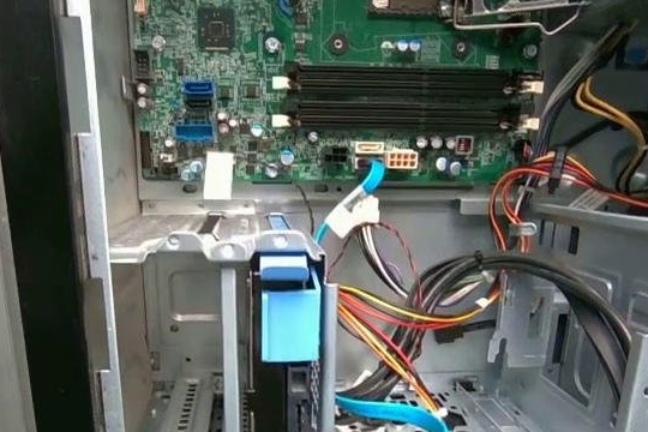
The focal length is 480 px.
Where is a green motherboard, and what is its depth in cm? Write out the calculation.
Pixel: (307, 77)
Endpoints: (136, 81), (519, 81)
Span in the image = 519 − 136 = 383 px
Actual span ≈ 22.6 cm
Distance = focal length × actual span / span in the image = 480 × 22.6 / 383 = 28.3 cm
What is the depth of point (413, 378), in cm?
27.2
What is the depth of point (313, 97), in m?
0.281
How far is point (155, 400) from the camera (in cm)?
30.2
